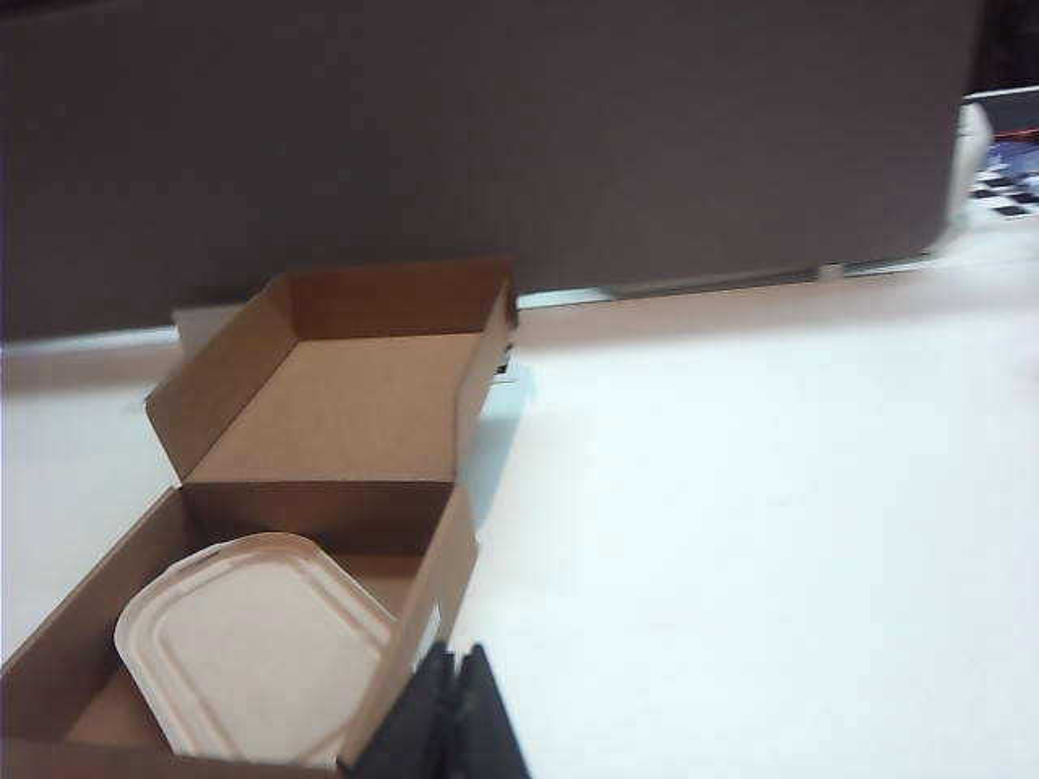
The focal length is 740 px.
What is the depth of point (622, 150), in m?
0.69
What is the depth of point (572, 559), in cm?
46.7
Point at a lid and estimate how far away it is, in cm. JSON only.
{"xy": [351, 374], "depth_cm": 58.4}
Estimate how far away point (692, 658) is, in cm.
39.2
